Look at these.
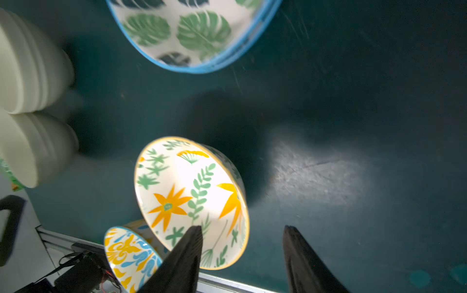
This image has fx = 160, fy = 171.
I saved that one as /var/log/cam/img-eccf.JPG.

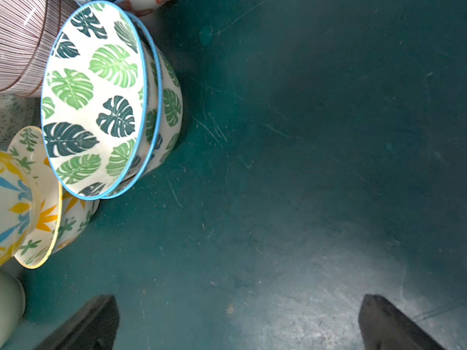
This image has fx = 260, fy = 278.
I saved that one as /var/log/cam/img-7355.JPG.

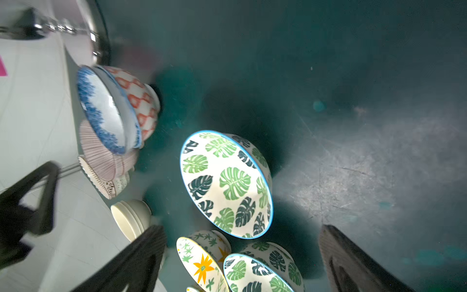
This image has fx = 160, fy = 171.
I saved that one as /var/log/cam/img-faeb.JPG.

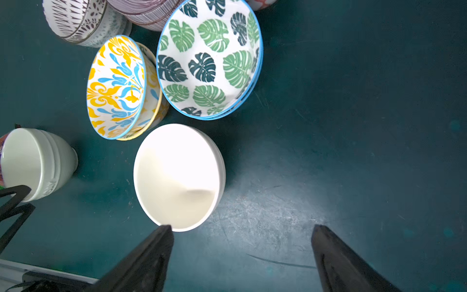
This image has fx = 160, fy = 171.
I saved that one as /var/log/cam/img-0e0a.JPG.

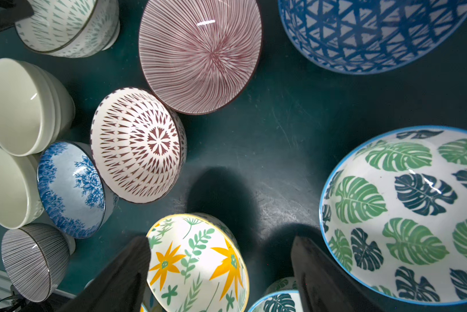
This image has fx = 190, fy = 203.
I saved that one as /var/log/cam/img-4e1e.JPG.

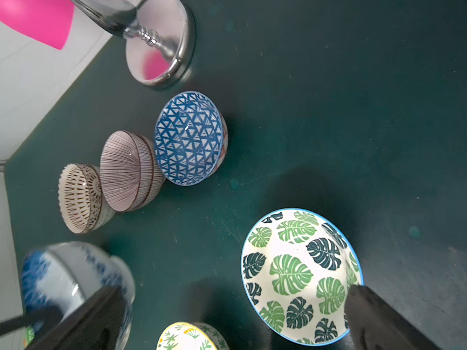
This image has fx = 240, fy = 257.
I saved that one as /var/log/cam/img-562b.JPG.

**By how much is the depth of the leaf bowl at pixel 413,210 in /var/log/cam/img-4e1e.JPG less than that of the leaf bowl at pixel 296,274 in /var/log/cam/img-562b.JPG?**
100 mm.

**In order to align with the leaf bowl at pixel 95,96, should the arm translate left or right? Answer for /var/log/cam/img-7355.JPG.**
Left.

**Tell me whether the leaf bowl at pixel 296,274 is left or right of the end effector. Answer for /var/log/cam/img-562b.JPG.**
Right.

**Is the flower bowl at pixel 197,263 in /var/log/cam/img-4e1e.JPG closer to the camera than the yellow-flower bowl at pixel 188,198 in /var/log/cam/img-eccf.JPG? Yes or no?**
No.

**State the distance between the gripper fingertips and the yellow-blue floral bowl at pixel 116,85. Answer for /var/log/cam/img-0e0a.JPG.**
278 mm.

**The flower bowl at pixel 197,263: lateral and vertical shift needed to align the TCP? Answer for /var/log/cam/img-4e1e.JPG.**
Left 20 mm and down 156 mm.

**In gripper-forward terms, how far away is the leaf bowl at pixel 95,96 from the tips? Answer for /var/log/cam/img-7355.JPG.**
170 mm.

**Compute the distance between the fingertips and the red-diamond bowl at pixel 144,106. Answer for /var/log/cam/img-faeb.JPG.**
220 mm.

